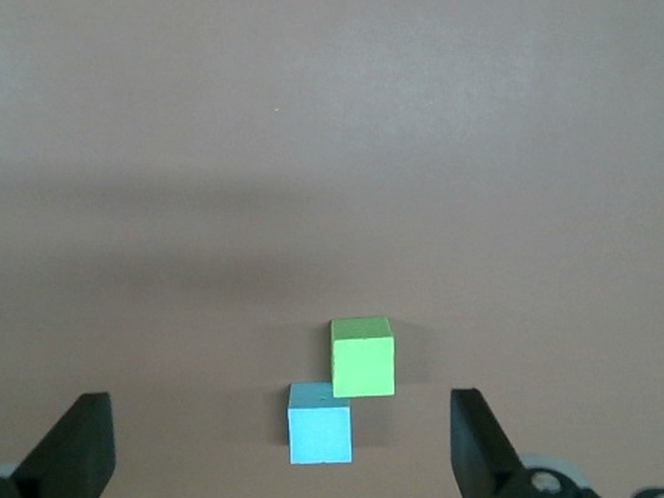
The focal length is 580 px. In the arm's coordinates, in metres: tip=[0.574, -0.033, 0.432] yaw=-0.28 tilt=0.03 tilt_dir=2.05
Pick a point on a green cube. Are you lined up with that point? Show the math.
Green cube: pixel (362, 341)
Where the gripper would land: (313, 205)
Error right in the picture ≈ 0.047 m
Error up in the picture ≈ -0.127 m
Picture right, in the arm's axes = (cos(yaw), sin(yaw)) = (cos(-0.28), sin(-0.28)) = (0.961, -0.276)
Picture up, in the arm's axes = (-sin(yaw), cos(yaw)) = (0.276, 0.961)
Move = error right · picture right + error up · picture up = 0.047 · (0.961, -0.276) + (-0.127) · (0.276, 0.961) = (0.010, -0.135) m
Target = tip + move = (0.574, -0.033) + (0.010, -0.135) = (0.584, -0.168) m
Length of the move = √(0.010² + (-0.135)²) = 0.135 m
Lined up (within 0.02 m)? 0.135 ≥ 0.02, so no
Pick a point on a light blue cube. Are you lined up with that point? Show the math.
Light blue cube: pixel (319, 417)
Where the gripper would land: (313, 205)
Error right in the picture ≈ 0.004 m
Error up in the picture ≈ -0.205 m
Picture right, in the arm's axes = (cos(yaw), sin(yaw)) = (cos(-0.28), sin(-0.28)) = (0.961, -0.276)
Picture up, in the arm's axes = (-sin(yaw), cos(yaw)) = (0.276, 0.961)
Move = error right · picture right + error up · picture up = 0.004 · (0.961, -0.276) + (-0.205) · (0.276, 0.961) = (-0.053, -0.198) m
Target = tip + move = (0.574, -0.033) + (-0.053, -0.198) = (0.521, -0.231) m
Length of the move = √((-0.053)² + (-0.198)²) = 0.205 m
Lined up (within 0.02 m)? 0.205 ≥ 0.02, so no
